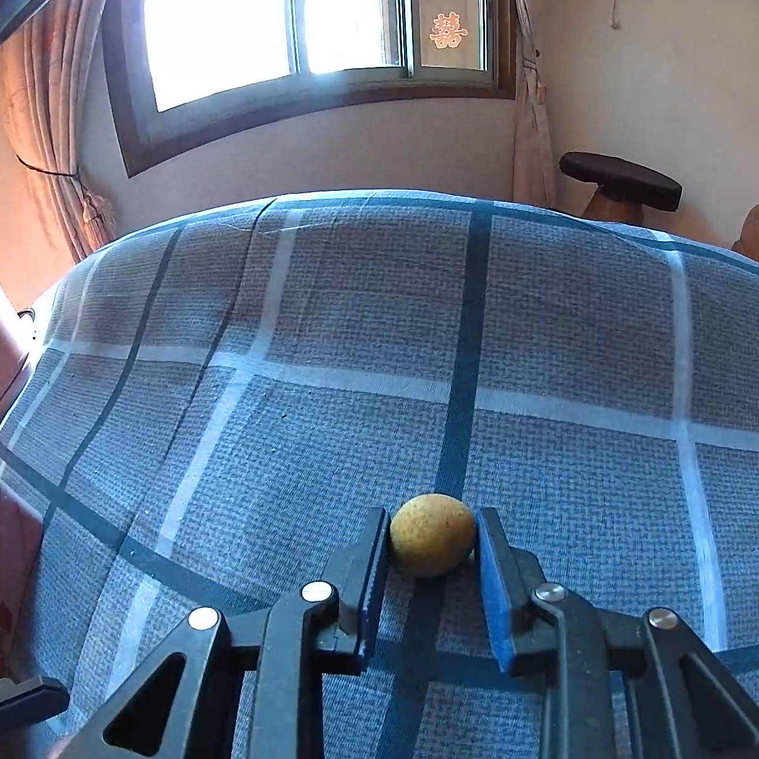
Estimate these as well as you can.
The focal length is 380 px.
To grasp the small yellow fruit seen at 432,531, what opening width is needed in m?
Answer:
0.025m
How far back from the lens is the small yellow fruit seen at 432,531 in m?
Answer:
0.105m
